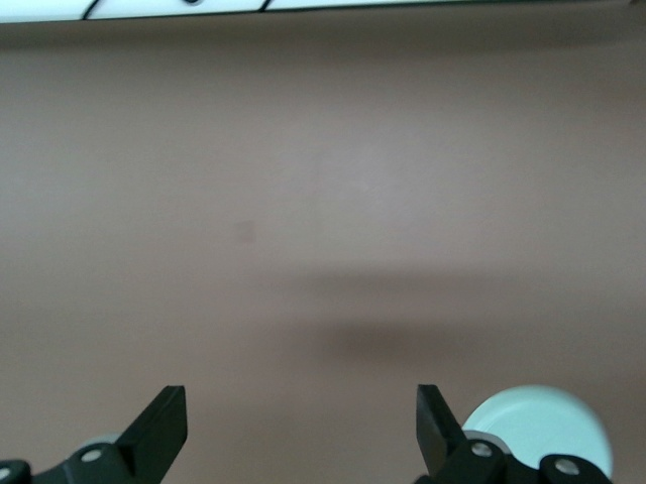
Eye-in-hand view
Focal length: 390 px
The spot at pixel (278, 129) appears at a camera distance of twenty inches.
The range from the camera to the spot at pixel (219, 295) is twenty-one inches.
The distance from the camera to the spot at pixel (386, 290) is twenty inches.
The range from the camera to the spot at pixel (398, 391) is twenty inches.
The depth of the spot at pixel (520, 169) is eighteen inches.
